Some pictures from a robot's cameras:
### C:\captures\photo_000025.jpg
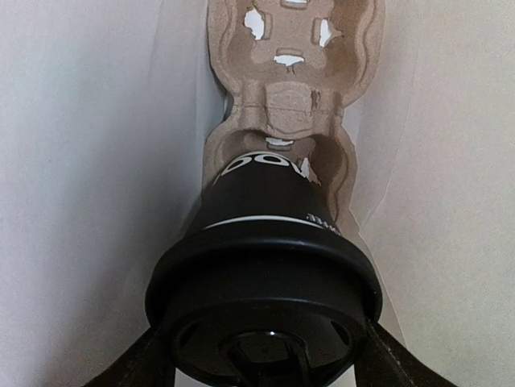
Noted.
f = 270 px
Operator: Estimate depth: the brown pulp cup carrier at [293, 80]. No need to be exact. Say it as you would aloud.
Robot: six inches
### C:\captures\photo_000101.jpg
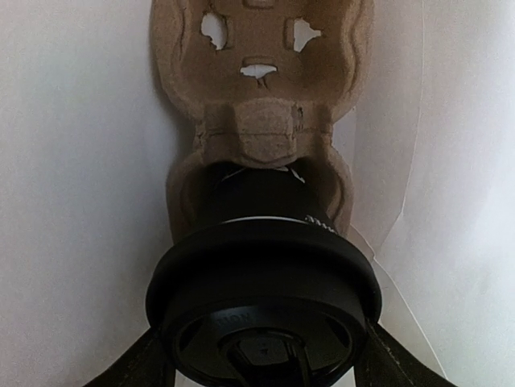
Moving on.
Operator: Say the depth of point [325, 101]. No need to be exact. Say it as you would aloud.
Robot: five inches
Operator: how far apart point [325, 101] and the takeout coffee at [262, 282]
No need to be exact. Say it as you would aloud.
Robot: four inches
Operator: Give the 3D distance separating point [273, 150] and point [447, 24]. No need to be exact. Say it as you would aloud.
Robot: seven inches
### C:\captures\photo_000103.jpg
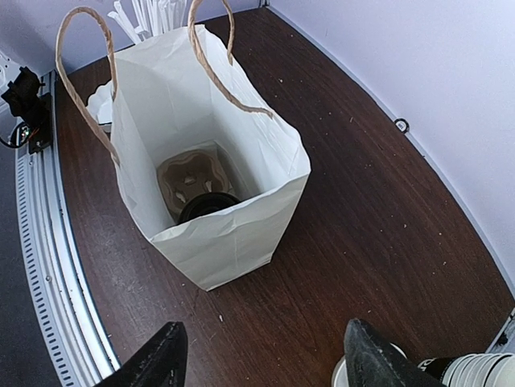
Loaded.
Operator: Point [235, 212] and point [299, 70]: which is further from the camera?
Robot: point [299, 70]
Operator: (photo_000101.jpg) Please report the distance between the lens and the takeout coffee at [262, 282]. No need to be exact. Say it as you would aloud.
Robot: three inches
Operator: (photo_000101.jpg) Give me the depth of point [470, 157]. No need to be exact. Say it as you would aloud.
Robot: eight inches
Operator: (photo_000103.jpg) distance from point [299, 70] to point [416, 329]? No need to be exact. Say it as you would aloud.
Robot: twenty-four inches
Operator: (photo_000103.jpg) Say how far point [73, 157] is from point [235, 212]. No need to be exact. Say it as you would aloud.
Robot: nineteen inches
